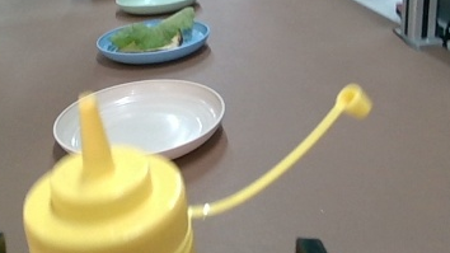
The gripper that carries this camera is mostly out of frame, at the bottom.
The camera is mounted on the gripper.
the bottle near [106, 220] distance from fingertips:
1.9 centimeters.
